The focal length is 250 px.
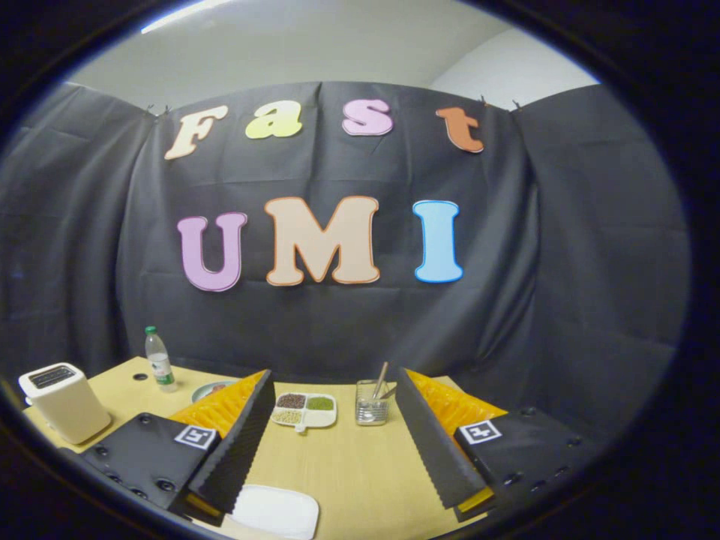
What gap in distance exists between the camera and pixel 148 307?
0.701 metres

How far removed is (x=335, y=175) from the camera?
29.83 inches

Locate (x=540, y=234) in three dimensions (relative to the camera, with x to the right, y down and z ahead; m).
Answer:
(0.701, -0.164, 0.753)

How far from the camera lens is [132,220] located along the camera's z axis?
2.233ft

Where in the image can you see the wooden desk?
(346, 465)

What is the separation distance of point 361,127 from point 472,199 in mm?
504

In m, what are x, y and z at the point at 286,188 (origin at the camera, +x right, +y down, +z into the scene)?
(-0.236, -0.311, 0.746)

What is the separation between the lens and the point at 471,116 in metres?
0.788

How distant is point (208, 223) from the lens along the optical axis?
726mm

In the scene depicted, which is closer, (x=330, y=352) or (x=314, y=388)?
(x=314, y=388)

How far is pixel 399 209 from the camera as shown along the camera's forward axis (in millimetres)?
771

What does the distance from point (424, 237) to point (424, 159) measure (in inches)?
12.97

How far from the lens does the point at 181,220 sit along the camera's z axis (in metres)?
0.717

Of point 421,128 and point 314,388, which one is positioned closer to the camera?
point 314,388

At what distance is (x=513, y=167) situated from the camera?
75.8 cm

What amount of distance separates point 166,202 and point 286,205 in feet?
1.720

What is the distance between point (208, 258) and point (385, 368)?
2.247 ft
